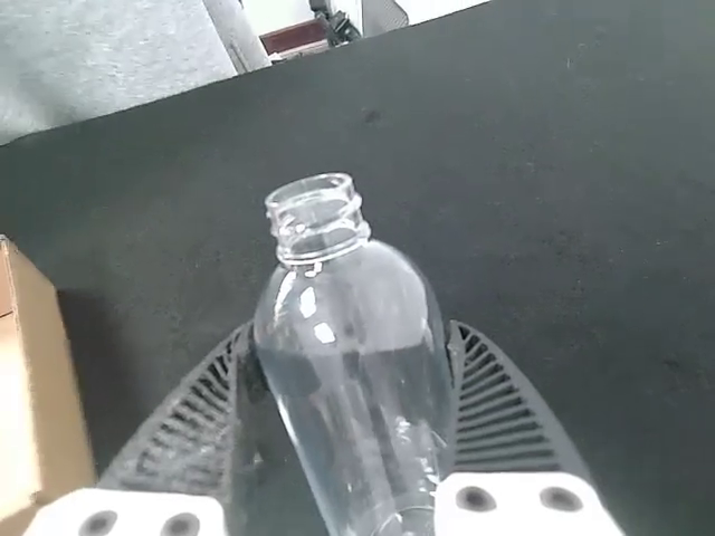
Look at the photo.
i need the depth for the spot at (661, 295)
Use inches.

10.0 in

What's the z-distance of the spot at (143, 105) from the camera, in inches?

16.3 in

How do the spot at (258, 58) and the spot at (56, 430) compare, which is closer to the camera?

The spot at (56, 430)

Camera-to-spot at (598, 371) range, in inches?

9.3 in

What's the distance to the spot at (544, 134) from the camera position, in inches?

13.0 in

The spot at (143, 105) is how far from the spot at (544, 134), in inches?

12.2 in

